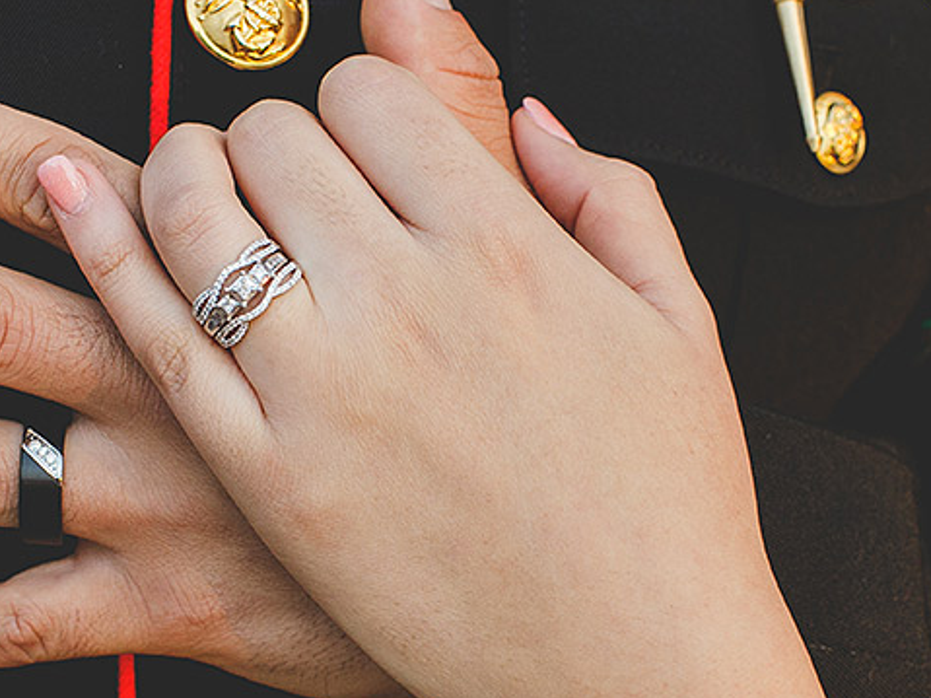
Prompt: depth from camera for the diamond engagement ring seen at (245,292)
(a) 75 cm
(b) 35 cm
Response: (b) 35 cm

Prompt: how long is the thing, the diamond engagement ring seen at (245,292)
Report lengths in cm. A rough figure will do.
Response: 2 cm

